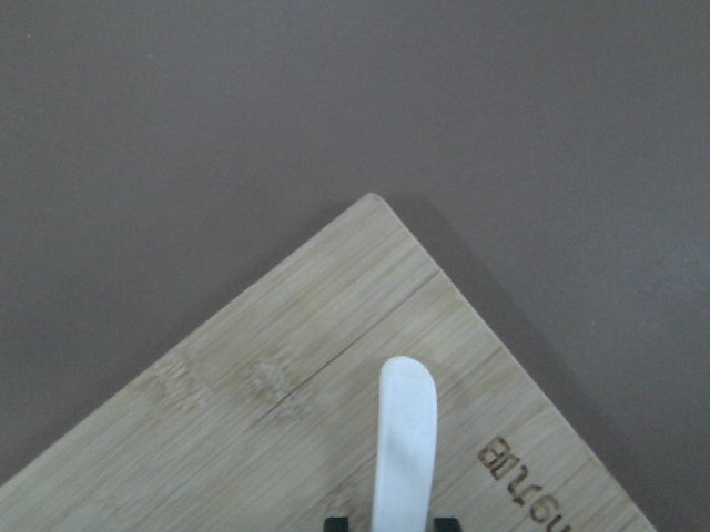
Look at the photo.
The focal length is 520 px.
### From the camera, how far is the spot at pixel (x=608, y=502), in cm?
Roughly 15.9 cm

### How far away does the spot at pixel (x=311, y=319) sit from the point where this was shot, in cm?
Roughly 15.7 cm

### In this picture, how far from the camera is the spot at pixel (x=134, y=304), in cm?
Roughly 17.1 cm

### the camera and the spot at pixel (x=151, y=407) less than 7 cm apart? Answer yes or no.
No

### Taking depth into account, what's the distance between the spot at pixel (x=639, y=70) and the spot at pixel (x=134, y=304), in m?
Roughly 0.196 m

